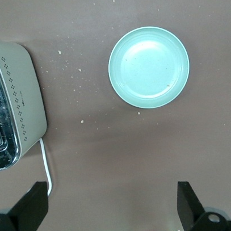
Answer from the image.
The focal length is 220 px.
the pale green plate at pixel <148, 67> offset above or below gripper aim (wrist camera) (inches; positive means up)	5
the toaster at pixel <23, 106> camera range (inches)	18
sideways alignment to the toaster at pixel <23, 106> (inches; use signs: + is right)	-8
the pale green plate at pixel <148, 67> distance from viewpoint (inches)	22
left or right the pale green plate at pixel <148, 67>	right
